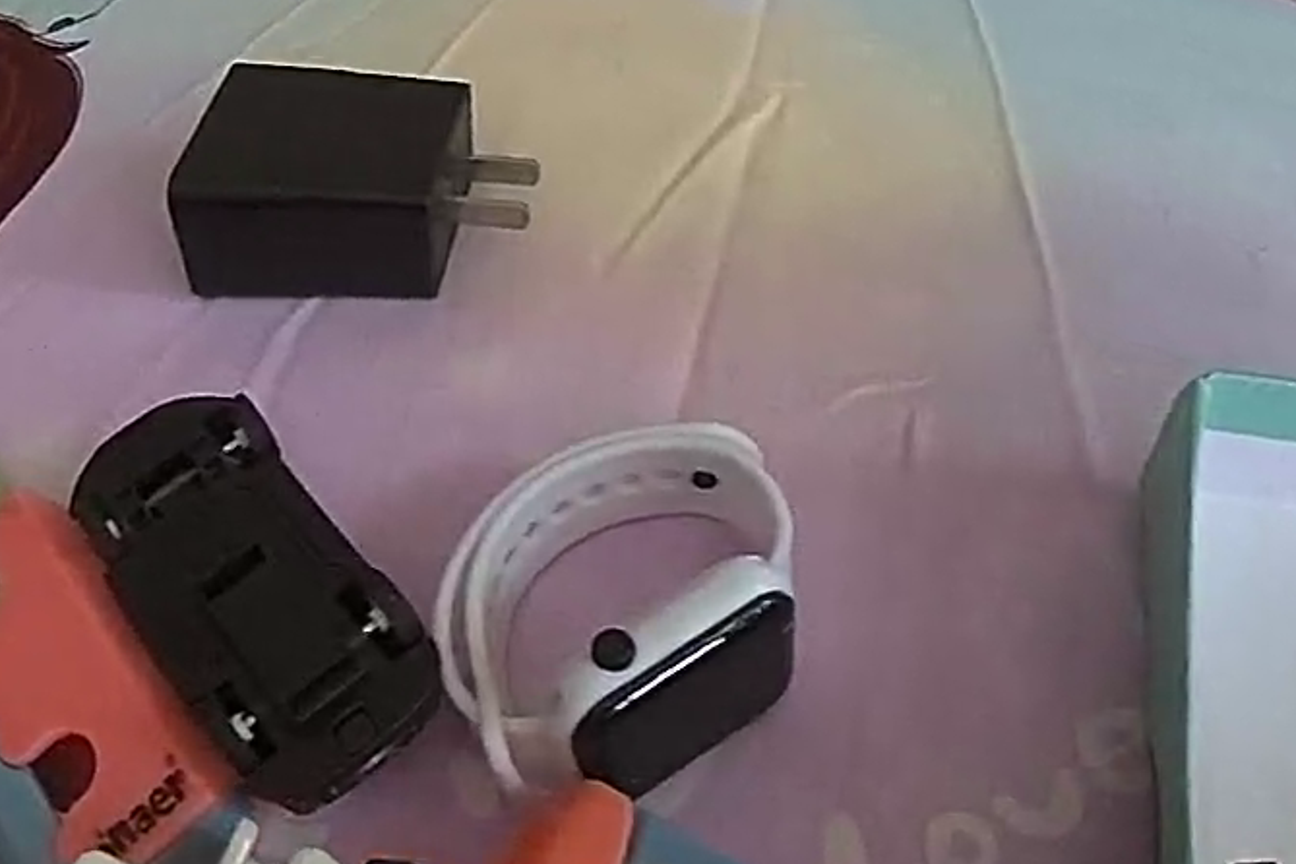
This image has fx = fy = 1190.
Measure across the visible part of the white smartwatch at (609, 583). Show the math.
Physical size ≈ 5.0 cm
Opposite edges: (540, 464), (706, 748)
Size in the image = √((706 - 540)² + (748 - 464)²) = 329 px
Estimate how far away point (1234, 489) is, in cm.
20.0
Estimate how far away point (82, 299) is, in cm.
20.2
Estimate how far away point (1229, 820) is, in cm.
17.4
